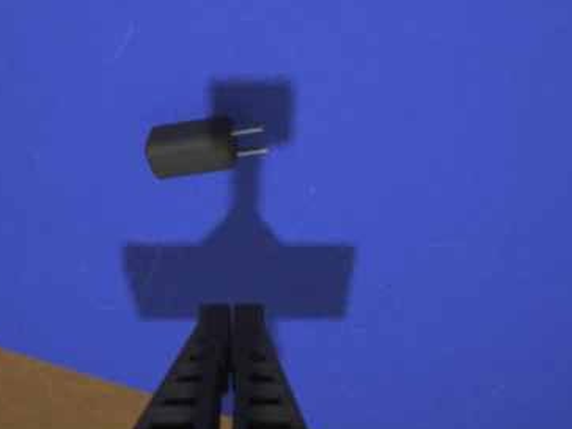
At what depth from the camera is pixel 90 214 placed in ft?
0.967

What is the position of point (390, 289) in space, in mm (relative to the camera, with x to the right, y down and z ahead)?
(72, 52, 347)

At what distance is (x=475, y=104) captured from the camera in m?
0.250

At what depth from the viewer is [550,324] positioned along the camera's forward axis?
0.377 metres

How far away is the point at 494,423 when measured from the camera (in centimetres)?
48.3

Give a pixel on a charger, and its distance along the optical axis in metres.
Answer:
(198, 146), 0.235 metres

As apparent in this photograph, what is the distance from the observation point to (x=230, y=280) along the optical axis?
1.107ft

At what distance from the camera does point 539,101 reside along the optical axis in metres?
0.249

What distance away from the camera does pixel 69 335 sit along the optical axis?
37.7 cm

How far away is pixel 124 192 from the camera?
0.932ft

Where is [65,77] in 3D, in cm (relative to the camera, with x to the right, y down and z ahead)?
(-10.8, -6.6, 23.5)
